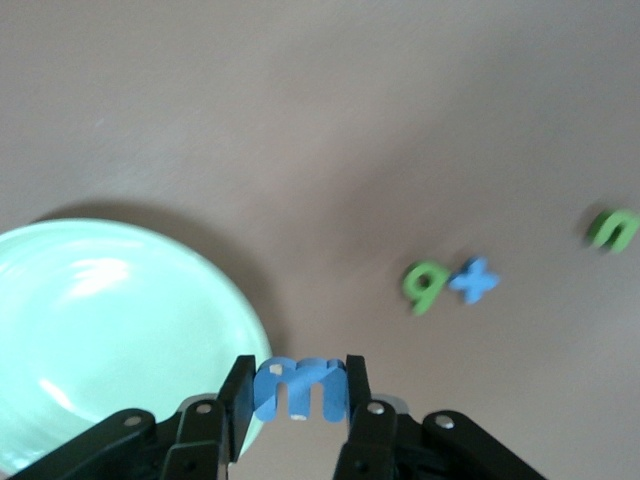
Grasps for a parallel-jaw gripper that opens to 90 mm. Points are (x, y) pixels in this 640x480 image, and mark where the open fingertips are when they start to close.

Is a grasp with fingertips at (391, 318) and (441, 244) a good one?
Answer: Yes

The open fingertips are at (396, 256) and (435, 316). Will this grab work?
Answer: Yes

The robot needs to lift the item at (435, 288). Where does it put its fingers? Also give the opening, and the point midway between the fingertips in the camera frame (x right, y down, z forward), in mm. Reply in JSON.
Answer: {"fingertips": [[409, 254], [427, 315]], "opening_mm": 47, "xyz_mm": [62, 27, 253]}

